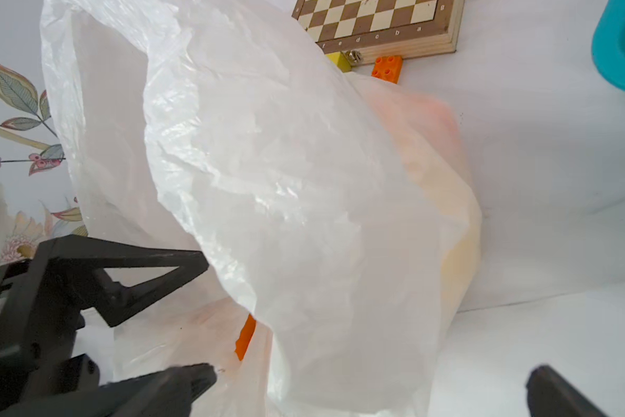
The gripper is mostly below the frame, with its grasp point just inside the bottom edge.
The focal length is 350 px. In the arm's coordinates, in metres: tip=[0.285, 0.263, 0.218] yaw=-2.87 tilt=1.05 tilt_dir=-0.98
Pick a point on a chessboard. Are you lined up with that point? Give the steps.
Chessboard: at (389, 10)
Spot straight below the gripper: (486, 387)
Gap right in the picture ≈ -0.036 m
Gap up in the picture ≈ 0.361 m
Picture right, in the arm's axes = (cos(yaw), sin(yaw)) = (cos(-2.87), sin(-2.87)) = (-0.963, -0.268)
Picture up, in the arm's axes = (-sin(yaw), cos(yaw)) = (0.268, -0.963)
Move = gap right × picture right + gap up × picture up = -0.036 × (-0.963, -0.268) + 0.361 × (0.268, -0.963) = (0.131, -0.338) m
New position = tip + move = (0.285, 0.263) + (0.131, -0.338) = (0.416, -0.075) m
Length of the move = √(0.131² + (-0.338)²) = 0.362 m
Lined up (within 0.02 m)? 0.362 ≥ 0.02, so no
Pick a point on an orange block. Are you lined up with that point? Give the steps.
Orange block: at (386, 65)
Spot straight below the gripper: (486, 387)
Gap right in the picture ≈ -0.054 m
Gap up in the picture ≈ 0.308 m
Picture right, in the arm's axes = (cos(yaw), sin(yaw)) = (cos(-2.87), sin(-2.87)) = (-0.963, -0.268)
Picture up, in the arm's axes = (-sin(yaw), cos(yaw)) = (0.268, -0.963)
Move = gap right × picture right + gap up × picture up = -0.054 × (-0.963, -0.268) + 0.308 × (0.268, -0.963) = (0.135, -0.282) m
New position = tip + move = (0.285, 0.263) + (0.135, -0.282) = (0.420, -0.019) m
Length of the move = √(0.135² + (-0.282)²) = 0.313 m
Lined up (within 0.02 m)? 0.313 ≥ 0.02, so no
